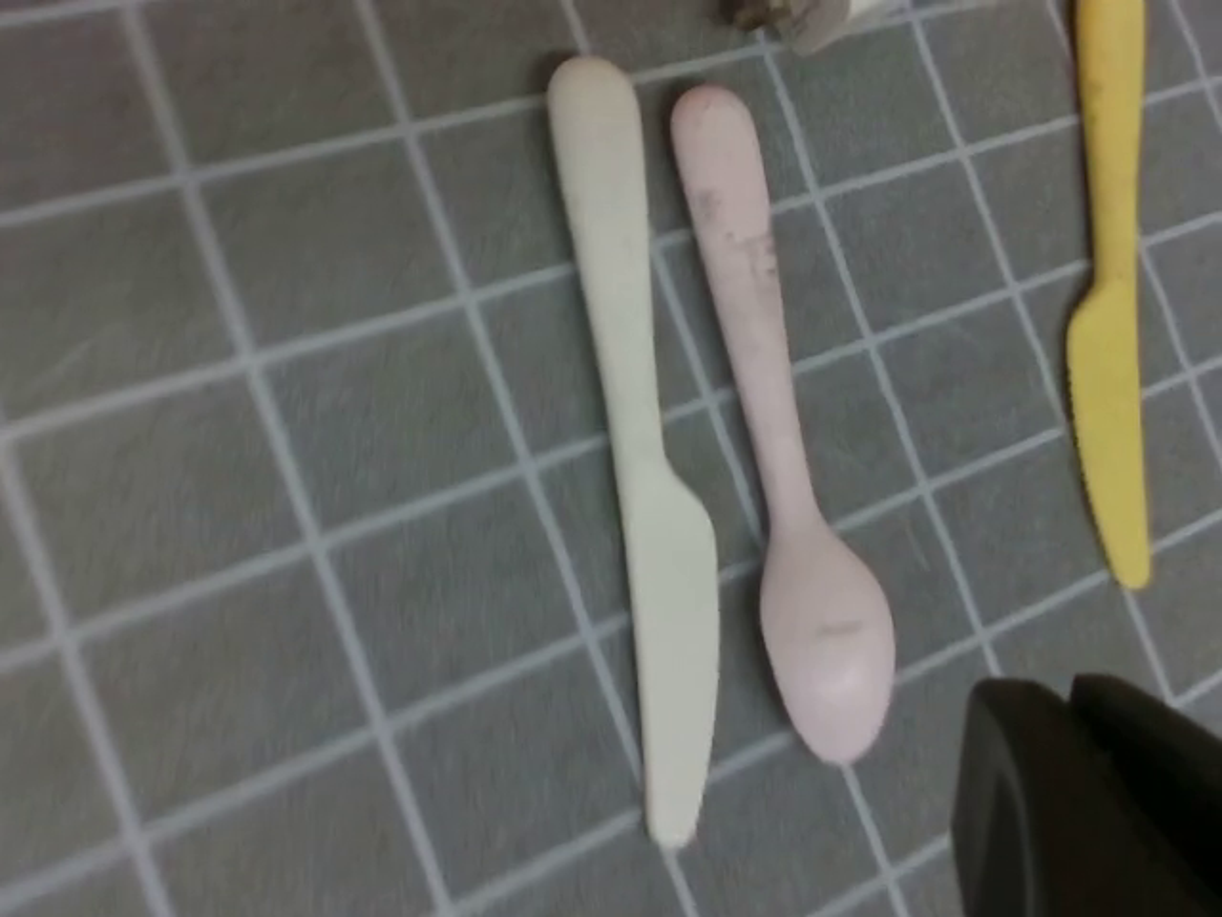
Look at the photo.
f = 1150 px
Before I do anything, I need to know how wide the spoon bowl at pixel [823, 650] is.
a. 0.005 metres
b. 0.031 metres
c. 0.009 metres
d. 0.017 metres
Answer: b
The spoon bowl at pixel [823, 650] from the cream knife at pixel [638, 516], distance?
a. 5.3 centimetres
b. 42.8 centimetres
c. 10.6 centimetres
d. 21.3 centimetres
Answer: a
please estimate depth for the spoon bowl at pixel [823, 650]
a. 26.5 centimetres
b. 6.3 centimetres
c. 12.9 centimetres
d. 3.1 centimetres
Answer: a
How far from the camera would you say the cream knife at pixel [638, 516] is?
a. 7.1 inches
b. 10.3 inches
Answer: b
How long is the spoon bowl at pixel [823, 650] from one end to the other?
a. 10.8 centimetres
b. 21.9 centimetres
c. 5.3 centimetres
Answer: c
